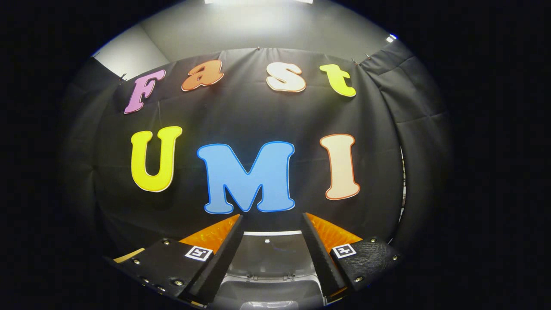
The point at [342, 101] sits 551mm from the camera.
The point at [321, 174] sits 493mm from the camera.
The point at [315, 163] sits 495mm from the camera.
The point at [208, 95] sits 468mm from the camera.
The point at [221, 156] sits 444mm from the camera.
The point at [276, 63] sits 522mm from the camera.
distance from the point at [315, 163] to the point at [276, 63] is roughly 573mm
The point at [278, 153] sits 476mm from the camera.
